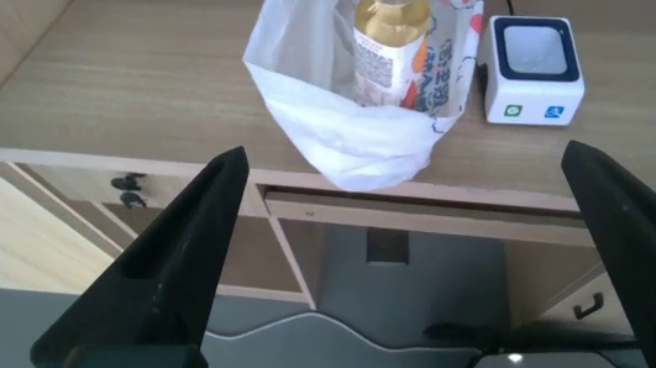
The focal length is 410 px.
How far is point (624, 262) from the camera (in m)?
0.099
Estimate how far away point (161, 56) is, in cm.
52.3
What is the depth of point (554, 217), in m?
0.501
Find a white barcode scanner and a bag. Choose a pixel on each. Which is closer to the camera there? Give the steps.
White barcode scanner: at (535, 67), depth ≈ 43.6 cm
Bag: at (340, 119), depth ≈ 36.3 cm
Depths: 36.3 < 43.6
Closer to the camera: bag
